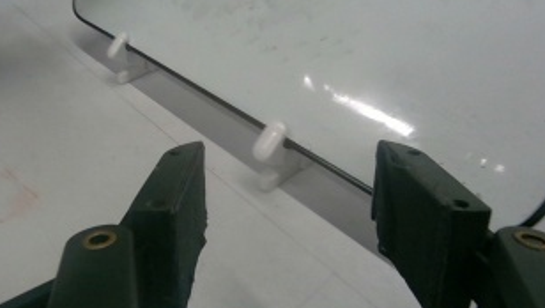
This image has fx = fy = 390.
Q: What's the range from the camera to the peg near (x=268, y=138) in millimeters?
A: 200mm.
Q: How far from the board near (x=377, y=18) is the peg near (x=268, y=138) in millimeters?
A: 81mm.
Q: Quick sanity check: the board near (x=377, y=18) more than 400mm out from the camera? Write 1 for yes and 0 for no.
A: 0
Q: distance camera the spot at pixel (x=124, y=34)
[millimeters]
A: 292mm.
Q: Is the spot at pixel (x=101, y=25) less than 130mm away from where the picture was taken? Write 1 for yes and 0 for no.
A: 0
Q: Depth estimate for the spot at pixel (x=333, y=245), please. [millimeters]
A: 192mm.
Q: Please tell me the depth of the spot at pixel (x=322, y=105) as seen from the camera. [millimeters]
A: 197mm.
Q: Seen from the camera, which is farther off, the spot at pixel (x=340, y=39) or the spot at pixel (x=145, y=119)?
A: The spot at pixel (x=145, y=119).
